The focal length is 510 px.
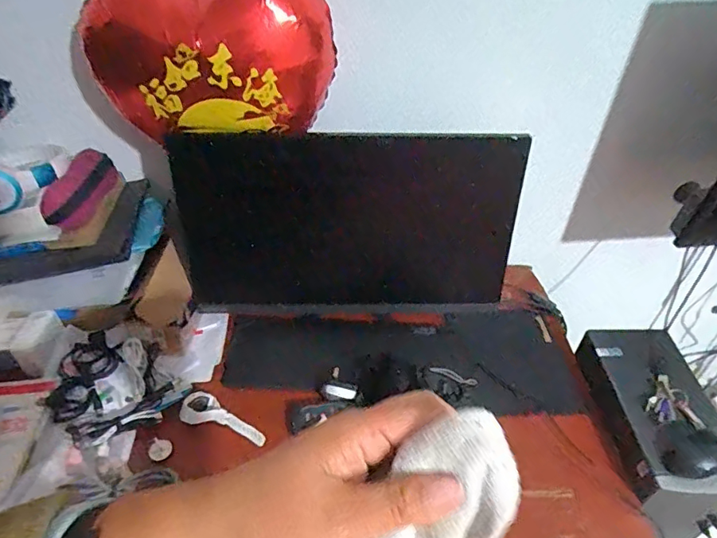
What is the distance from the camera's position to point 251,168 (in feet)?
2.601

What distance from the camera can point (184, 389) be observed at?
857mm

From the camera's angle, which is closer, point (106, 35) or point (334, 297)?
point (106, 35)

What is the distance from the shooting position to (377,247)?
90.0 cm

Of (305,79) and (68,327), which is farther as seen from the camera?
(68,327)

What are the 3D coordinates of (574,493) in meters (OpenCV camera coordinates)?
(0.319, 0.330, 0.746)

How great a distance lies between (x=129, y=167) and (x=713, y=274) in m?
1.374

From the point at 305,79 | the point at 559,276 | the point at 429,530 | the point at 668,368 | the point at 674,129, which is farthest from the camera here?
the point at 559,276

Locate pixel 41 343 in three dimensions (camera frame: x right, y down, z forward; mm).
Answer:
(-552, 130, 881)

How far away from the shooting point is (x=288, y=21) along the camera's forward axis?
657 millimetres

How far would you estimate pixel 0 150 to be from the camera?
946mm

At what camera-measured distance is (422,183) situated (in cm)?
82.7

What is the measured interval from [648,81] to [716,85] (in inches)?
5.24

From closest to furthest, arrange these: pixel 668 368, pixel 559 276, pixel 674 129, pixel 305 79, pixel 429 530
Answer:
pixel 429 530, pixel 305 79, pixel 668 368, pixel 674 129, pixel 559 276

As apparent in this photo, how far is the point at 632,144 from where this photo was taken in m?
0.977

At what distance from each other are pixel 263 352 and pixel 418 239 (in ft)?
1.156

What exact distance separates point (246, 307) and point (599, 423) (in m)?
0.634

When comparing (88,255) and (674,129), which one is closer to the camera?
(88,255)

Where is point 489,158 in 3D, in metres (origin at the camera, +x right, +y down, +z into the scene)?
(0.207, -0.175, 0.801)

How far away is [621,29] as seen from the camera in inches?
33.80

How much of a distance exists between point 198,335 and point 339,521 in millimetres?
776

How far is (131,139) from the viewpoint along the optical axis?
107.0 cm

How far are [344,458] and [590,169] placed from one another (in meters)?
0.946
